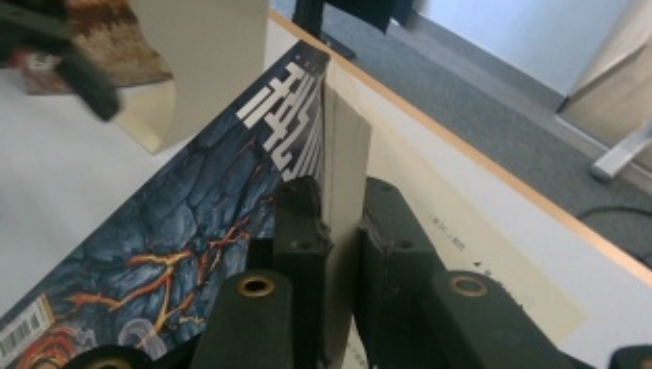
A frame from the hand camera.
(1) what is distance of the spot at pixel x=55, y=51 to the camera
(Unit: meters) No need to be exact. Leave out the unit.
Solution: 0.23
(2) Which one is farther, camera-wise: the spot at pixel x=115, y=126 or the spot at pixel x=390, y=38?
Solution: spot at pixel x=390, y=38
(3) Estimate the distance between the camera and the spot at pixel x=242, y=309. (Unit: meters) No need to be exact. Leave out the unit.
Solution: 0.07
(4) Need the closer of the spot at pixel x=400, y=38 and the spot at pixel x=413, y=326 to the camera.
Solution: spot at pixel x=413, y=326
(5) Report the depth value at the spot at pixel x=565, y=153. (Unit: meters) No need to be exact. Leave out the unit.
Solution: 1.63
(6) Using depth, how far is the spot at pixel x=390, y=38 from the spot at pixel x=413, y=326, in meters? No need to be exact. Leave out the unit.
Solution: 2.03
